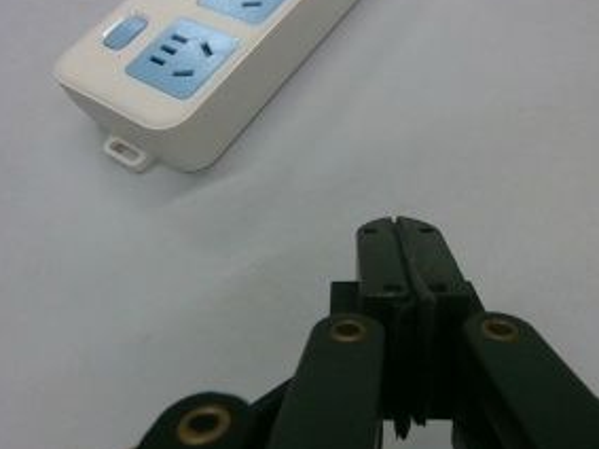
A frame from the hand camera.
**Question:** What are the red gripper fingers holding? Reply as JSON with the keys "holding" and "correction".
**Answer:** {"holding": null, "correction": "The gripper fingers are black, not red, and they are closed with no object visible between them."}

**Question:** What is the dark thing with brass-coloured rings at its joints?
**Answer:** It is the robot's or hand-held tool's gripper.

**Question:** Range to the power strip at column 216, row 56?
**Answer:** 7.0 inches

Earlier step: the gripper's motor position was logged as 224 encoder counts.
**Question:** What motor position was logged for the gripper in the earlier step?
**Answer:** The gripper's motor position was logged as 224 encoder counts.

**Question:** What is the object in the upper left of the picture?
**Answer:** A white power strip

